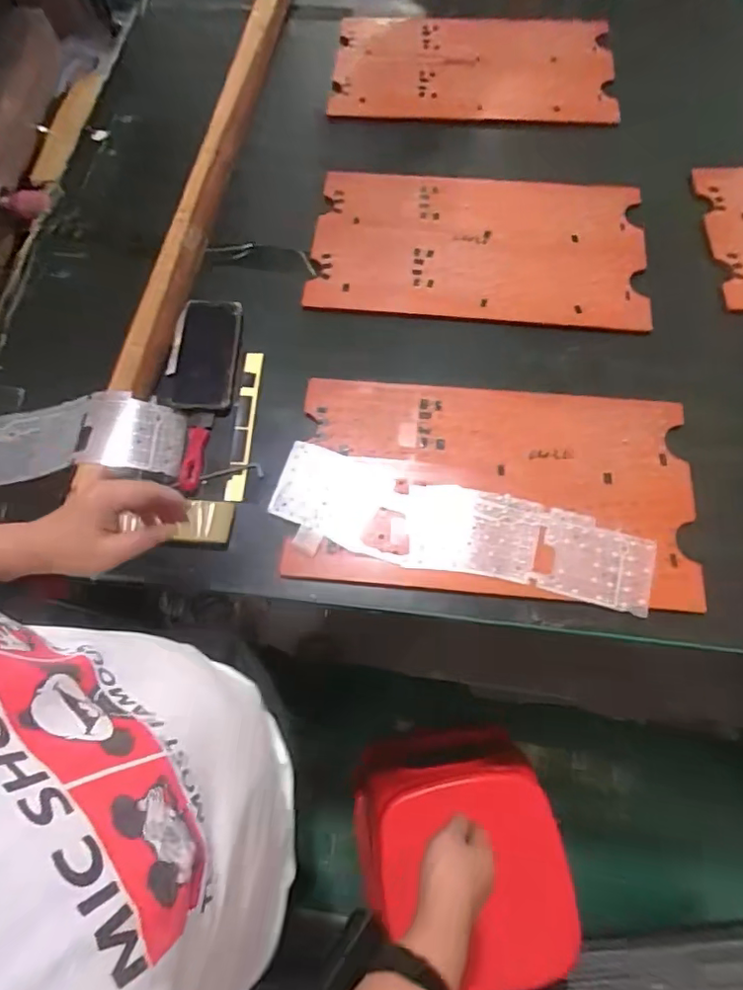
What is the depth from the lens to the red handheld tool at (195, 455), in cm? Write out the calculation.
Edges: (200, 426), (186, 493)
True size across the view: about 8.7 cm
Size in pixels = sqrt((200 - 186)^2 + (493 - 426)^2) = 68 px
Focal length: about 550 px
Distance from the camera = focal length * true size / size in pixels = 550 * 8.7 / 68 = 70.4 cm
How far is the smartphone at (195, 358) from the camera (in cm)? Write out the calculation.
Edges: (209, 301), (189, 414)
True size across the view: about 15.6 cm
Size in pixels = sqrt((209 - 189)^2 + (414 - 301)^2) = 115 px
Distance from the camera = focal length * true size / size in pixels = 550 * 15.6 / 115 = 74.6 cm
